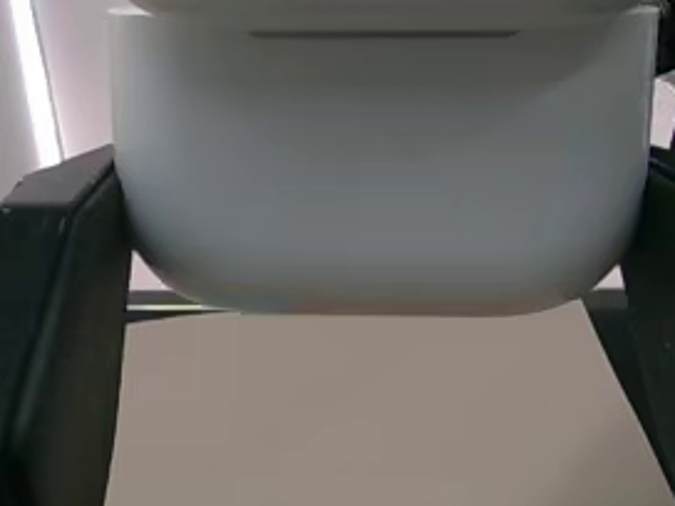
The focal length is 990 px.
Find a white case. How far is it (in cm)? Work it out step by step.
Location: (380, 60)
Endpoints: (112, 46), (656, 28)
Span in pixels = √((656 − 112)² + (46 − 28)²) = 544 px
Physical span ≈ 4.8 cm
Distance from the camera = focal length × physical span ÷ span in pixels = 990 × 4.8 ÷ 544 = 8.7 cm
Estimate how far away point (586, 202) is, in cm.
8.6
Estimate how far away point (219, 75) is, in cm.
8.7
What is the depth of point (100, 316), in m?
0.085
